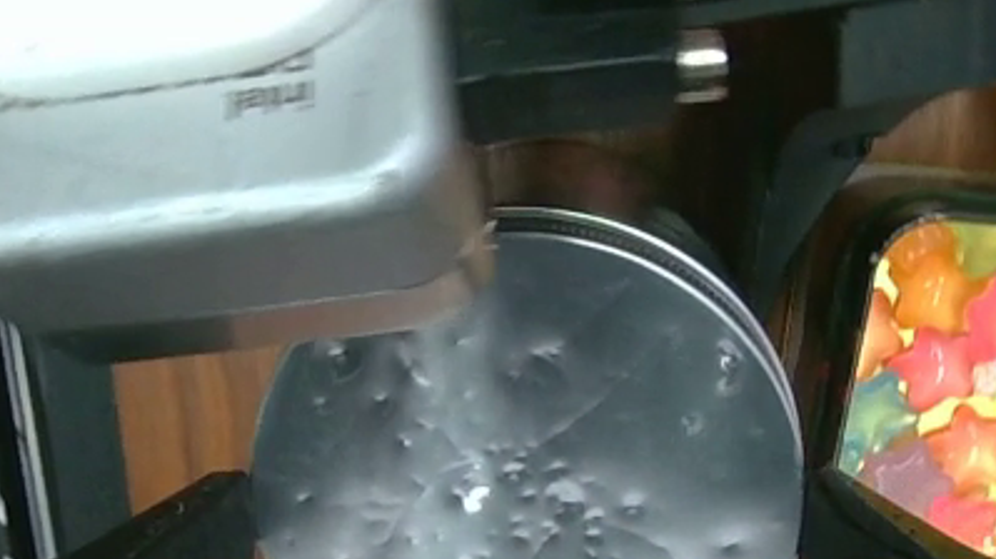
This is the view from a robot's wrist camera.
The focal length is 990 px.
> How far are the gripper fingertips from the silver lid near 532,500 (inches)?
0.1 inches
